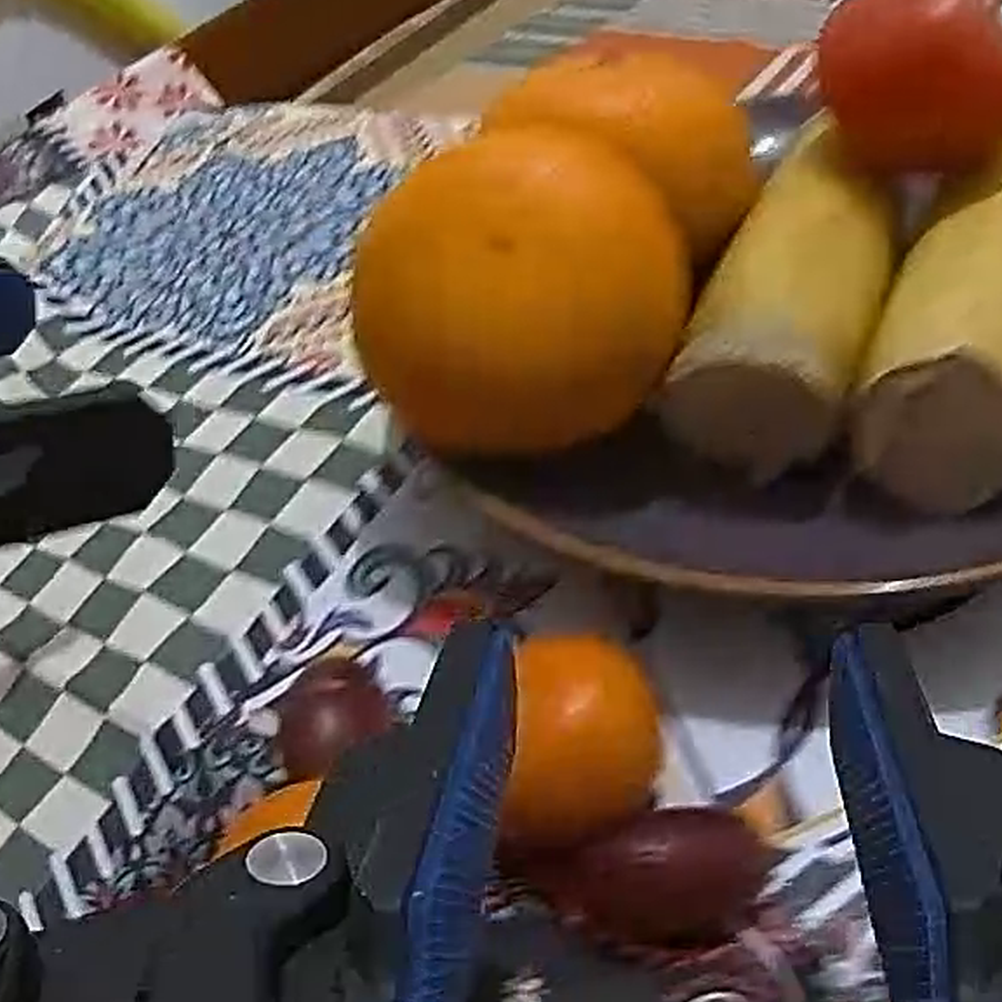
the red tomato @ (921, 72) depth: 21 centimeters
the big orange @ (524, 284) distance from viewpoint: 18 centimeters
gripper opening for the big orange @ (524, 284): 6 centimeters
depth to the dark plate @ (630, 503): 21 centimeters
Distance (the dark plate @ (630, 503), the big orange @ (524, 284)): 5 centimeters
